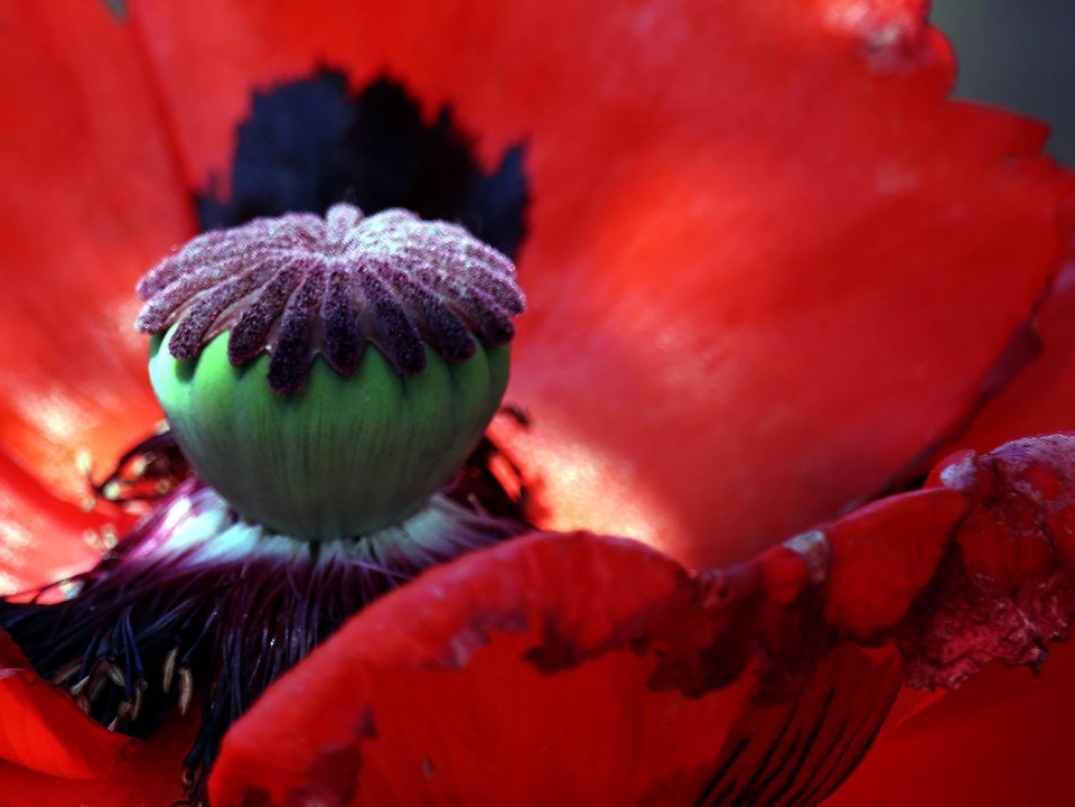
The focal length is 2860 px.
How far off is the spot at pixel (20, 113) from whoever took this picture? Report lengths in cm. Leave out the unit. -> 18.7
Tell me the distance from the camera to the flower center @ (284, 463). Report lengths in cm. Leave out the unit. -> 15.4
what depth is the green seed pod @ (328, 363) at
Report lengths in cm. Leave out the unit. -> 15.1
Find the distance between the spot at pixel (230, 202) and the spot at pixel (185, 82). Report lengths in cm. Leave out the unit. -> 0.9
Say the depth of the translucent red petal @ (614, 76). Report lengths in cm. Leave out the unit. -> 17.9
